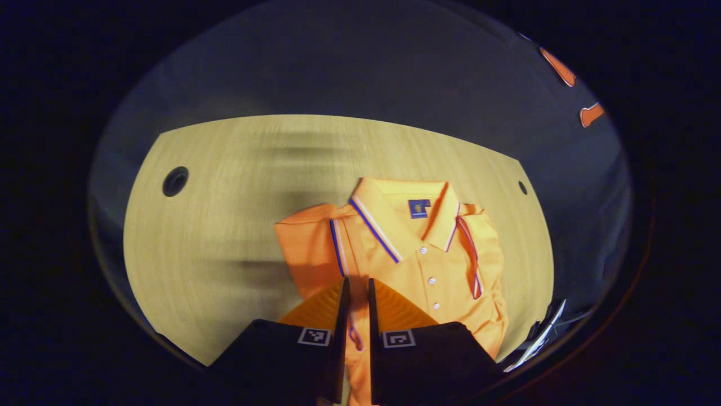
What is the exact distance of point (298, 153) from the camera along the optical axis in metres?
0.231

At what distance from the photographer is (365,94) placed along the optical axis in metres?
0.231

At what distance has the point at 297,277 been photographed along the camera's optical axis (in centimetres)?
16.4

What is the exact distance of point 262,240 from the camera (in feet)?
0.569

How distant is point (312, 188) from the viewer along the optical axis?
217mm

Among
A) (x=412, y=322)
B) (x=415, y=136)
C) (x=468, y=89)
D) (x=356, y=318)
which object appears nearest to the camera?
(x=412, y=322)

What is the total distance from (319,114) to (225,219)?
0.241m

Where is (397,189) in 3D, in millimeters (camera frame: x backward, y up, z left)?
(-239, 28, -49)

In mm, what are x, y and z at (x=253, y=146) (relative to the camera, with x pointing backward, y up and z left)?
(-216, 101, 157)

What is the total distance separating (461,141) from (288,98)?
384 mm

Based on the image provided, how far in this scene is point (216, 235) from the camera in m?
0.157

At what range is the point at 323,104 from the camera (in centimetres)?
24.5

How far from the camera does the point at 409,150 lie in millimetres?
292

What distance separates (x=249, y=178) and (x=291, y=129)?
11.2 cm

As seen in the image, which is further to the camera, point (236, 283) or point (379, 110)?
point (379, 110)

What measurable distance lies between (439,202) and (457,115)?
0.209 metres

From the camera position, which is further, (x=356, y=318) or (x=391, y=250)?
(x=391, y=250)

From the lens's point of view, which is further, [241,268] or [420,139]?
[420,139]

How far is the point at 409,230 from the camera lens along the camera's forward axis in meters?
0.218

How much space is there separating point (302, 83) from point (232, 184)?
0.617 ft

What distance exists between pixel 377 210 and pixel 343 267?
88 millimetres

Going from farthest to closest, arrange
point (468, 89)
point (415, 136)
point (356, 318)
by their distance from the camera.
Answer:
point (415, 136)
point (468, 89)
point (356, 318)

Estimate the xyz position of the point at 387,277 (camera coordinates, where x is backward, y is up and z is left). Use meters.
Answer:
(-0.189, -0.090, -0.030)
